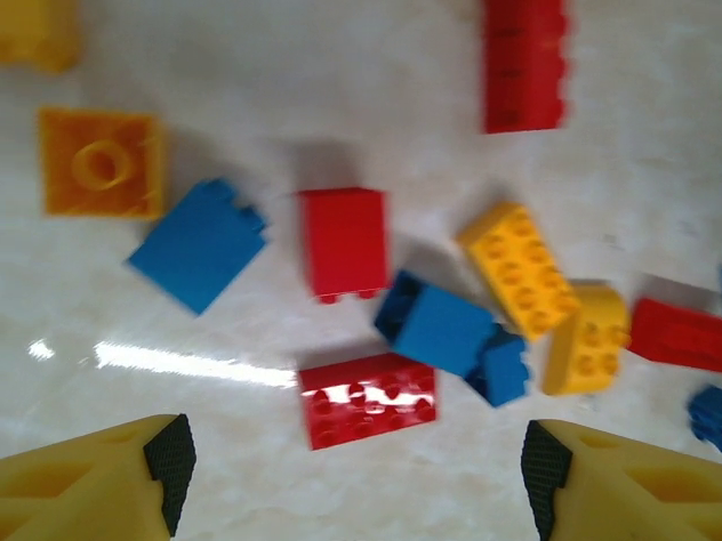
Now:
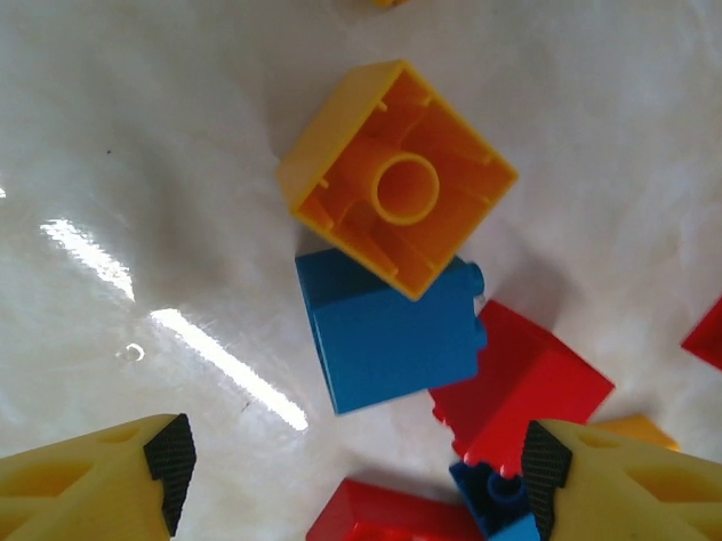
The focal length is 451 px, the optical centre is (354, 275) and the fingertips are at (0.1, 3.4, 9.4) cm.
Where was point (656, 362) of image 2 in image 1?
[474, 157]
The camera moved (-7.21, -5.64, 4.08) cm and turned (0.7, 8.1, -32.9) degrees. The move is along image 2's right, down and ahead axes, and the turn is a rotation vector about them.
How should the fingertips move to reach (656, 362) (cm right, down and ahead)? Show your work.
Match in image 1: (474, 157)
Lens distortion: small
Without the rotation = (474, 157) rotated by (-0.7, -8.1, 32.9) degrees = (452, 230)
Parallax in x = 452 - 656 = -204 px
Pixels from centre = 452 - 354 = 98 px
Depth = (focal length * move right - pixels from centre * move ahead) / parallax = (451 * (-7.21) - 98 * 4.08) / (-204) = (-3251.71 - 399.84) / (-204) = -3651.55 / (-204) = 17.9 cm
Right of the camera = (x - centre x) * depth / focal length = (656 - 354) * 17.9 / 451 = 12.0 cm
Down from the camera = (y - centre y) * depth / focal length = (362 - 275) * 17.9 / 451 = 3.5 cm
Offset = (right, down, depth) - fingertips = (12.0, 3.5, 17.9) - (0.1, 3.4, 9.4) = (11.9, 0.1, 8.5) cm
Between the fingers? no
